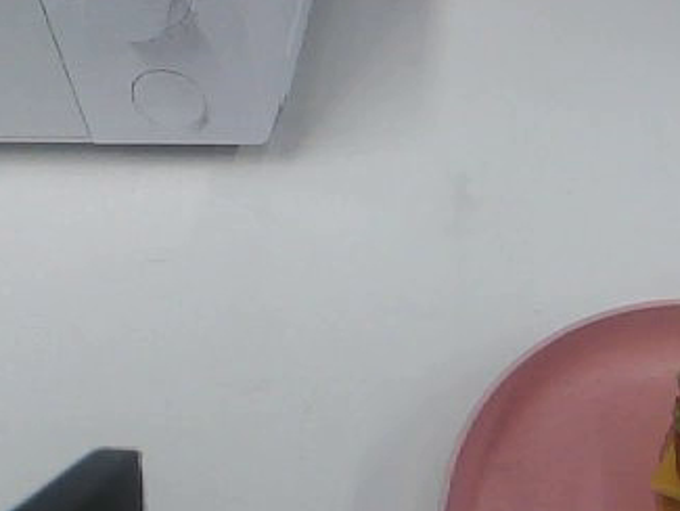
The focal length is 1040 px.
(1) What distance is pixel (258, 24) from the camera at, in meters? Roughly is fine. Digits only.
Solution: 0.50
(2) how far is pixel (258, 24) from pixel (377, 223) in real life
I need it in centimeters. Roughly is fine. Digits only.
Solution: 11
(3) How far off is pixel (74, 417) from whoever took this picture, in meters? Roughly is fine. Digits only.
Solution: 0.45
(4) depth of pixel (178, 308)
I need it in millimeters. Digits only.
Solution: 484
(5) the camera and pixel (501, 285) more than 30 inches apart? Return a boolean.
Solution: false
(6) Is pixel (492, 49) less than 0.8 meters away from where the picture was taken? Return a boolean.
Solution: true
